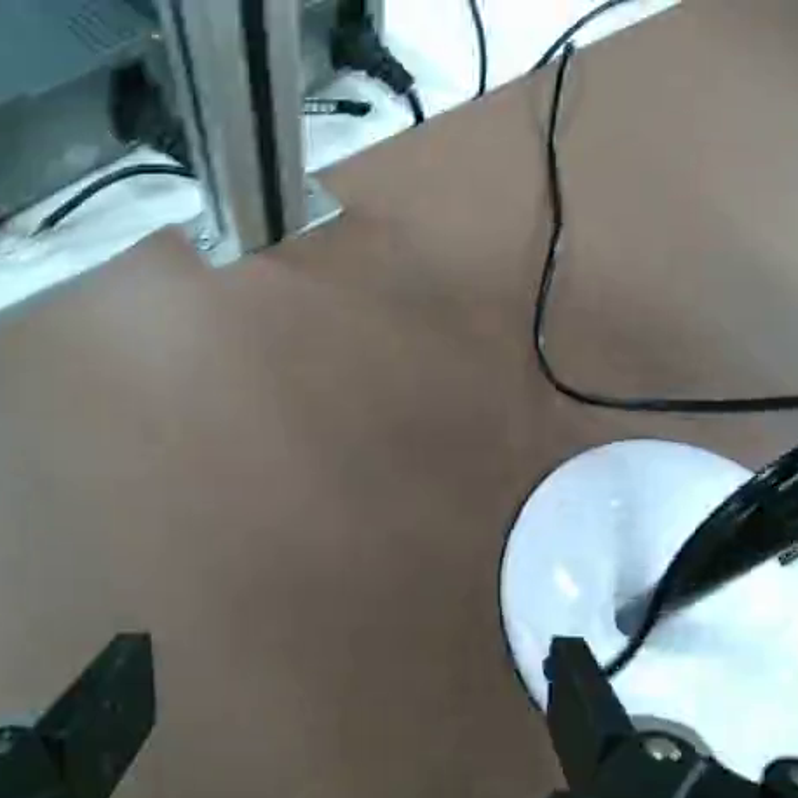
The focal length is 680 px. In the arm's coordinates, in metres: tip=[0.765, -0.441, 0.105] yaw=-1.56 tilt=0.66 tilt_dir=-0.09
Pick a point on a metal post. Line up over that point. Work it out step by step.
Metal post: at (241, 124)
Spot straight below the gripper: (352, 709)
Offset right in the picture: about -0.053 m
Offset up in the picture: about 0.210 m
Picture right, in the arm's axes = (cos(yaw), sin(yaw)) = (cos(-1.56), sin(-1.56)) = (0.011, -1.000)
Picture up, in the arm's axes = (-sin(yaw), cos(yaw)) = (1.000, 0.011)
Move = offset right * picture right + offset up * picture up = -0.053 * (0.011, -1.000) + 0.210 * (1.000, 0.011) = (0.209, 0.055) m
Target = tip + move = (0.765, -0.441) + (0.209, 0.055) = (0.974, -0.386) m
Length of the move = sqrt(0.209^2 + 0.055^2) = 0.216 m
Lined up already (within 0.02 m)? 0.216 >= 0.02, so no
